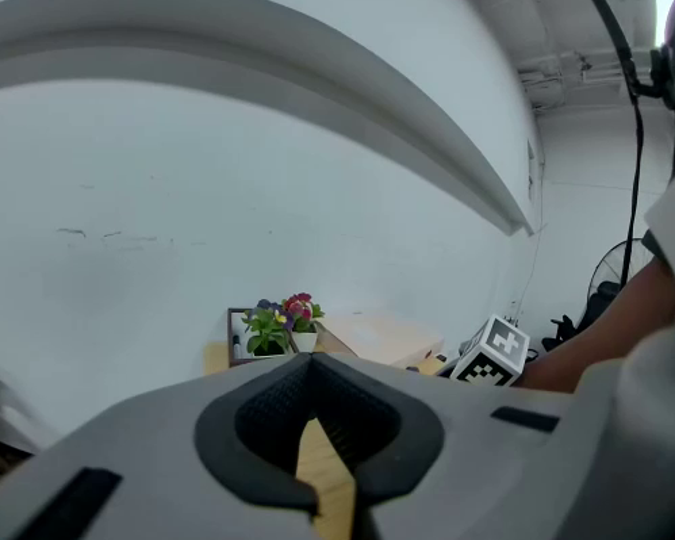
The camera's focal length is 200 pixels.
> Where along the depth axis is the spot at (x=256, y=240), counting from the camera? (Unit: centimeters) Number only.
45.0
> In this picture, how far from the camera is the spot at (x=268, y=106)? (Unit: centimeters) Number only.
37.6
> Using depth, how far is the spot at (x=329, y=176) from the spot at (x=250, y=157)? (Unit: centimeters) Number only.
21.0
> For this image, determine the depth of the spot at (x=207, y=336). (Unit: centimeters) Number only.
43.2
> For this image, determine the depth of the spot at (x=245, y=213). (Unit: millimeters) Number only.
420
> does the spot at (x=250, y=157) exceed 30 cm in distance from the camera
Yep.
